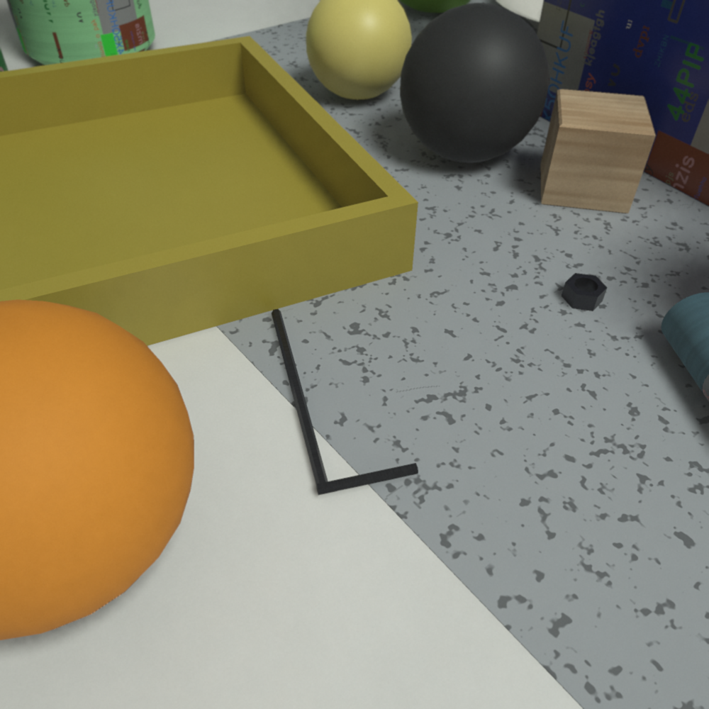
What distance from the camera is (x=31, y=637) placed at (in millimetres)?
151

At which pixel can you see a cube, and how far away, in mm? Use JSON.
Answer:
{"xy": [595, 150], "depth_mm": 267}

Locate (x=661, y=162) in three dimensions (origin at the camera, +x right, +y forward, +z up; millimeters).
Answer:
(141, 299, 88)

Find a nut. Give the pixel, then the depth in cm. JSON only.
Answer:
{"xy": [583, 291], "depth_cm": 23.4}

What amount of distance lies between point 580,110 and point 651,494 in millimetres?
167

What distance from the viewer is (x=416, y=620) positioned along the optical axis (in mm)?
155

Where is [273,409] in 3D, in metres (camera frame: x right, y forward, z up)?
(-0.025, 0.202, -0.017)

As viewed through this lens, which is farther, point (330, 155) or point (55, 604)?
point (330, 155)

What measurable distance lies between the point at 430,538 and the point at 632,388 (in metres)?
0.09

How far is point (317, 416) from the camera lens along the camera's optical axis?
7.86 inches

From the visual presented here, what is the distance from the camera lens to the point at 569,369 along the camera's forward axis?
21.5cm

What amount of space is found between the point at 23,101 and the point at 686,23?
30.2 centimetres

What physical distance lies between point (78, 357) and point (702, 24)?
270 millimetres

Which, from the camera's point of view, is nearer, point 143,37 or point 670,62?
point 670,62

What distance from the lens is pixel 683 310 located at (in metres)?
0.21

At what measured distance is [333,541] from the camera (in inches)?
6.68

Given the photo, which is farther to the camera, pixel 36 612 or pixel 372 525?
pixel 372 525

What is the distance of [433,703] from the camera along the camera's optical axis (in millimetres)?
142

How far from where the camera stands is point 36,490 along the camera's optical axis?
0.375 feet
